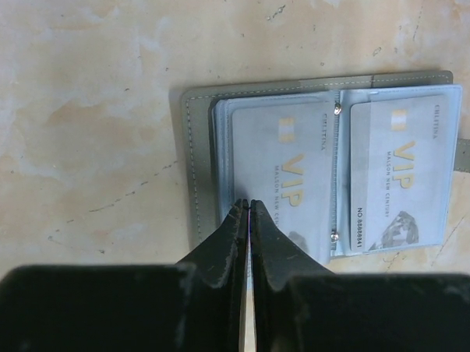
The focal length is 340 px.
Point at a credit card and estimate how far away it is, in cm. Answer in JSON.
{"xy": [402, 147], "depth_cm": 17.9}
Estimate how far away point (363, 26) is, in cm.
17.1
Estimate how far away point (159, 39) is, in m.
0.136
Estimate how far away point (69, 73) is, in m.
0.127
